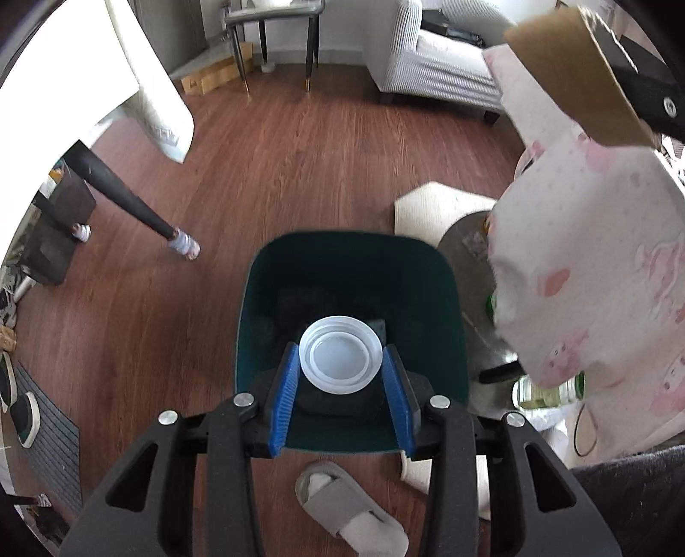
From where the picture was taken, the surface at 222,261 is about 57.7 cm away.
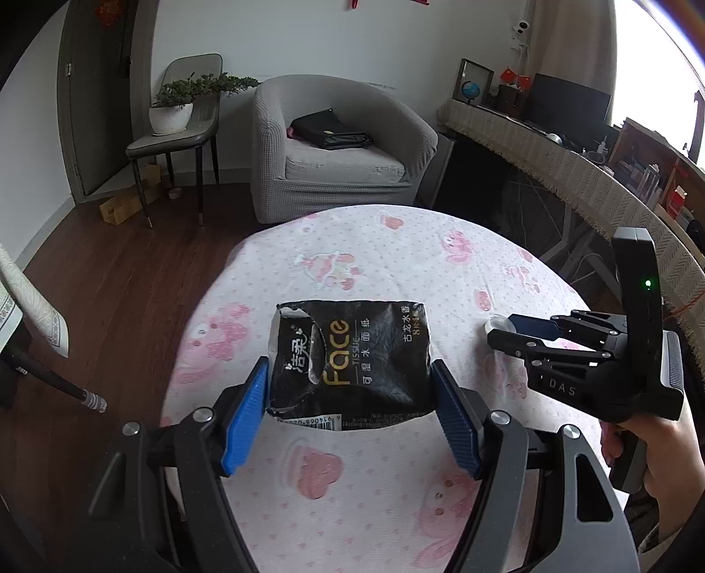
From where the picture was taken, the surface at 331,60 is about 102.8 cm away.
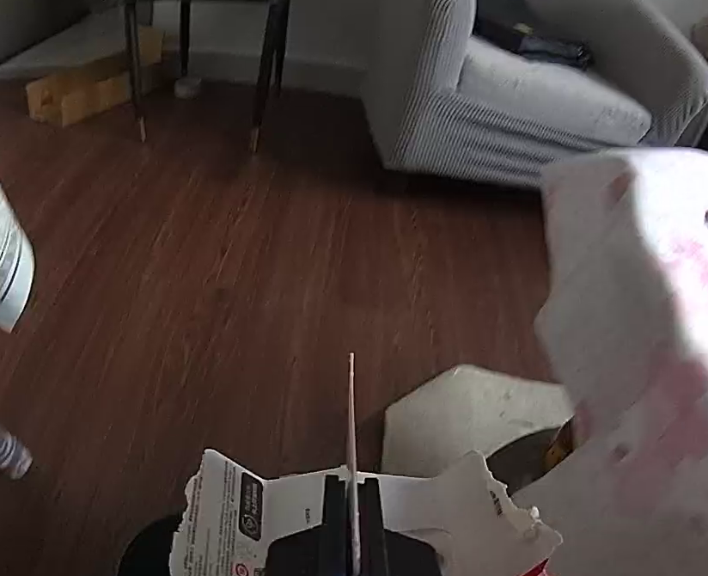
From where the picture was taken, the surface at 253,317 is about 85.1 cm away.
